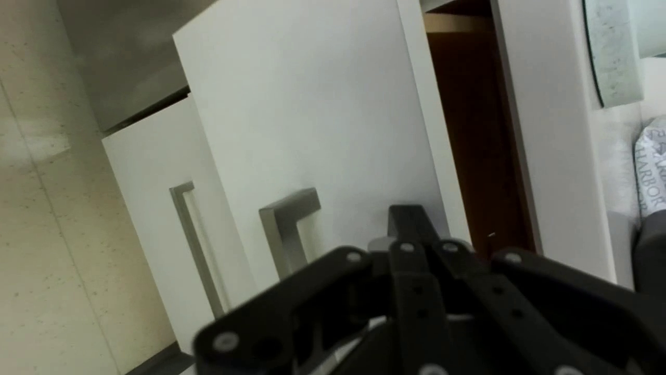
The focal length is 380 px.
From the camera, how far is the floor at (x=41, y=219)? Maybe 760 millimeters.
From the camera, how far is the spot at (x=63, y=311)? Maybe 768 millimeters.
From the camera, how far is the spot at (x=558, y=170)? Maybe 249 millimeters.
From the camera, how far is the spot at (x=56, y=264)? Maybe 770 millimeters.
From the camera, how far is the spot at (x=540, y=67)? Maybe 238 millimeters.
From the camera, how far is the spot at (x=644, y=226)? Maybe 384 millimeters.
